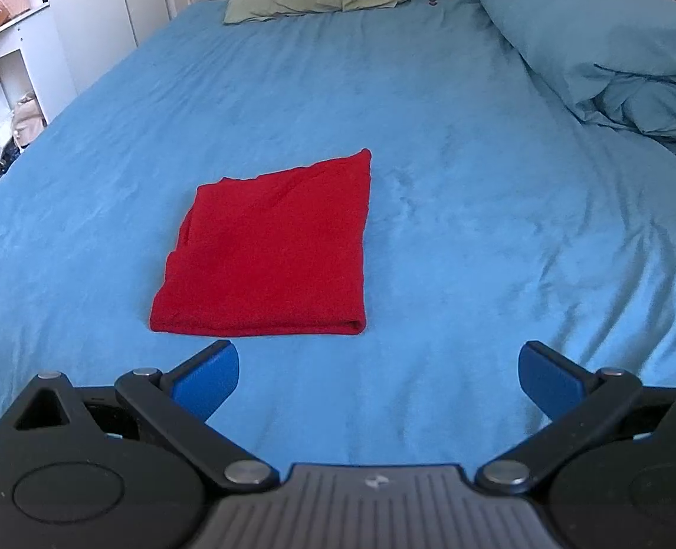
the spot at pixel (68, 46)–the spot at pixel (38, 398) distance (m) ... 1.477
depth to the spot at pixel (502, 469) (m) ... 0.060
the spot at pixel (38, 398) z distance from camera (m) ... 0.077
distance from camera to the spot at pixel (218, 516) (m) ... 0.052
